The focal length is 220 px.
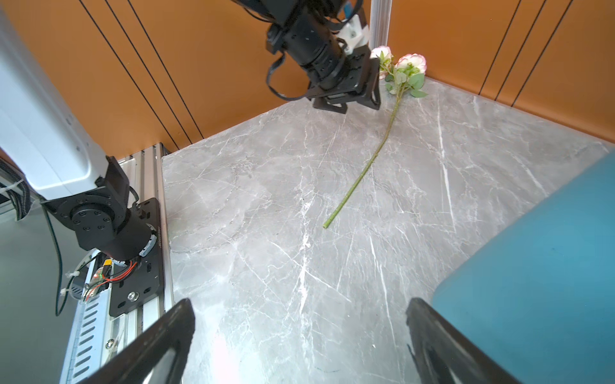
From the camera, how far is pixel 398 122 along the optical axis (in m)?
0.48

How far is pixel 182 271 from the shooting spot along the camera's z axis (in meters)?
0.33

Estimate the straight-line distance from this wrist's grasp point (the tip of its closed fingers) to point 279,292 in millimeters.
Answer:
210

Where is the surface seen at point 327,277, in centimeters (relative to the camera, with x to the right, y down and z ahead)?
(3.6, 11.6, 28.8)

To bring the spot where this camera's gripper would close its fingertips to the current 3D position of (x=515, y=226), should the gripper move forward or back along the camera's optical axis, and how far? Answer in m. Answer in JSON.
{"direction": "forward", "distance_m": 0.045}

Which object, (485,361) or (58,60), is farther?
(58,60)

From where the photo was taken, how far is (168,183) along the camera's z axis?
1.540 ft

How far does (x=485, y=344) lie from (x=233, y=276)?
27.7 centimetres

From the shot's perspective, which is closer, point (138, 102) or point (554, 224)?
point (554, 224)

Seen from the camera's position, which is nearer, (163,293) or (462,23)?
(163,293)

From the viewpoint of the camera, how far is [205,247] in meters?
0.35

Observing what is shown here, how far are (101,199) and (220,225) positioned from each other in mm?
160

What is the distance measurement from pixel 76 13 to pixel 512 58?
861 millimetres

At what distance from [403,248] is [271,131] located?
15.13 inches

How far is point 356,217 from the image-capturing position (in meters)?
0.34

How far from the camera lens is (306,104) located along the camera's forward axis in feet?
1.96

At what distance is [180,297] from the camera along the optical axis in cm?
30.3

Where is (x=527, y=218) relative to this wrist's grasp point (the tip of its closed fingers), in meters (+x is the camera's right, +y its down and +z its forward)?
(0.140, -0.031, 0.037)

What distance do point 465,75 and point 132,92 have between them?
2.651 feet

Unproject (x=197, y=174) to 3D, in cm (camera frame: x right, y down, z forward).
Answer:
(-22.5, -2.3, 47.5)

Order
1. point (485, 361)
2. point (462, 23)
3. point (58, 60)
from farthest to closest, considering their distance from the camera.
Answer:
point (462, 23) → point (58, 60) → point (485, 361)

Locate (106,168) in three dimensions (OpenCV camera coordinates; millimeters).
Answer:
(-245, -20, 273)

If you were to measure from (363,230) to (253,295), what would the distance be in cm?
17.7

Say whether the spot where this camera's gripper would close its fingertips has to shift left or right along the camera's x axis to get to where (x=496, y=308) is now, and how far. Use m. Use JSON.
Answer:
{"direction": "right", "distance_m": 0.133}

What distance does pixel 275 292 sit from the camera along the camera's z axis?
11.27 inches

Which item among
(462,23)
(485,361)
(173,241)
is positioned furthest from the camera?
(462,23)

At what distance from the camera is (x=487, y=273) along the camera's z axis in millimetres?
154
